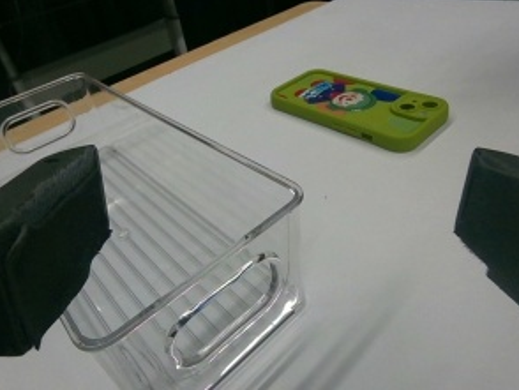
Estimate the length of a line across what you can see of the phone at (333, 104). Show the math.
Actual size: about 15.5 cm
Endpoints: (273, 90), (436, 129)
Apparent size = sqrt((436 - 273)^2 + (129 - 90)^2) = 168 px
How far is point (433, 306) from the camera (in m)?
0.188
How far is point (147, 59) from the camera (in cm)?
188.3
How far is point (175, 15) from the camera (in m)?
1.785
